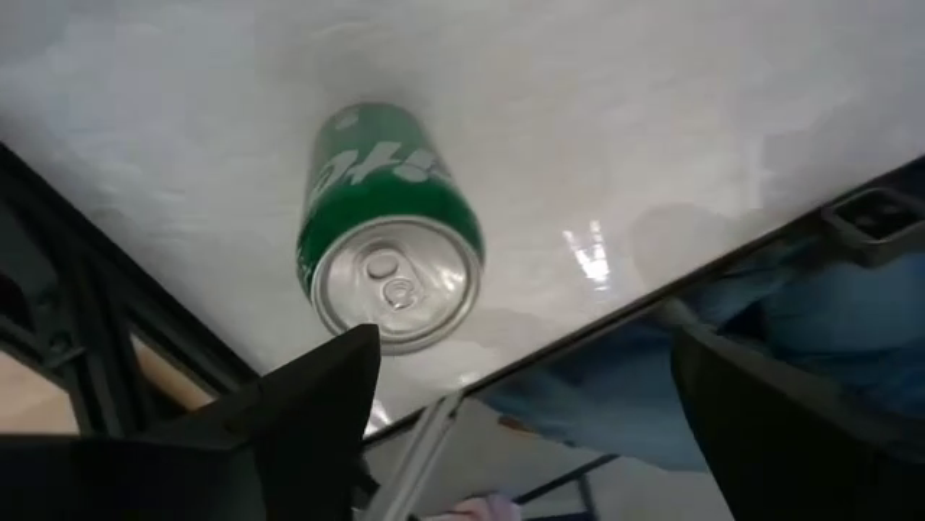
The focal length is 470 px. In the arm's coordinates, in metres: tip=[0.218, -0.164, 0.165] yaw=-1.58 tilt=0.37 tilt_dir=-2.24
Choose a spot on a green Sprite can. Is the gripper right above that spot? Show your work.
Green Sprite can: pixel (390, 251)
Where the gripper would land: (446, 232)
Error right in the picture ≈ -0.019 m
Error up in the picture ≈ -0.004 m
Picture right, in the arm's axes = (cos(yaw), sin(yaw)) = (cos(-1.58), sin(-1.58)) = (-0.009, -1.000)
Picture up, in the arm's axes = (-sin(yaw), cos(yaw)) = (1.000, -0.009)
Move = error right * picture right + error up * picture up = -0.019 * (-0.009, -1.000) + (-0.004) * (1.000, -0.009) = (-0.004, 0.019) m
New position = tip + move = (0.218, -0.164) + (-0.004, 0.019) = (0.214, -0.145) m
Distance to move = sqrt((-0.004)^2 + 0.019^2) = 0.019 m
Lined up (within 0.02 m)? 0.019 < 0.02, so yes
